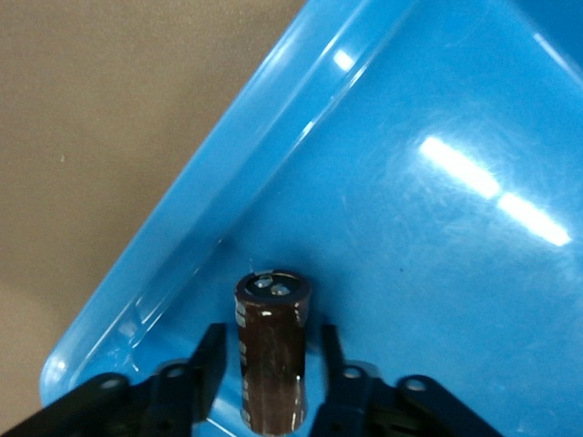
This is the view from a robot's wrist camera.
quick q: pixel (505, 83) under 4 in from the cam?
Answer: Nope.
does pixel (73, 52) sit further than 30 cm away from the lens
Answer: Nope.
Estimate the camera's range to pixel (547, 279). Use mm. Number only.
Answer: 143
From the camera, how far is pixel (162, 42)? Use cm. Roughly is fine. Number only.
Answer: 13
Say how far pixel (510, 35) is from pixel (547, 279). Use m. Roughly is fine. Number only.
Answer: 0.10
